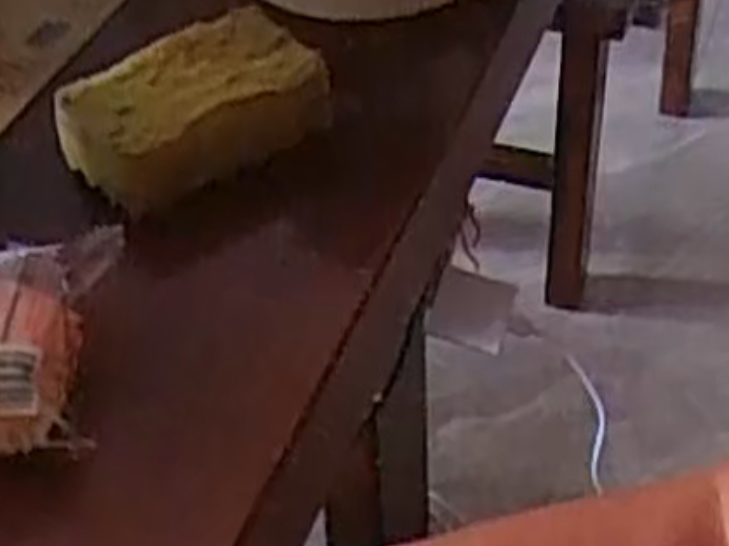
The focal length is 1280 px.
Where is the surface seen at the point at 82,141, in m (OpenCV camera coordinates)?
(-0.122, -0.058, 0.569)

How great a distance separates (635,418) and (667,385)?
59 mm

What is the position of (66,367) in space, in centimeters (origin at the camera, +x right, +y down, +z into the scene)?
(-10.6, 3.4, 46.8)

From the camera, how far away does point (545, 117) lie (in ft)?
5.955

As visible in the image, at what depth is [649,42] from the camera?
6.286ft

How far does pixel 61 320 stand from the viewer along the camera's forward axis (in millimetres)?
480

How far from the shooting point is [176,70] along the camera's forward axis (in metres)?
0.589

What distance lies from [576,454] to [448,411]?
0.175 metres

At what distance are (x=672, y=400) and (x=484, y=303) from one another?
2.039 ft

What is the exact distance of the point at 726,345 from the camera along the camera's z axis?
1507mm

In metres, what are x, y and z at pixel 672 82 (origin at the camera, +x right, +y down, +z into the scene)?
(0.520, -0.321, 2.121)

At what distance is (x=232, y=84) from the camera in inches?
23.37

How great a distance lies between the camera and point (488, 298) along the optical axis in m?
0.905

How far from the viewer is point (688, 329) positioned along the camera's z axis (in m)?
1.518

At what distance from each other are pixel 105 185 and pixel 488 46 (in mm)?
280

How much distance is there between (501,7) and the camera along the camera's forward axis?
74.8 centimetres
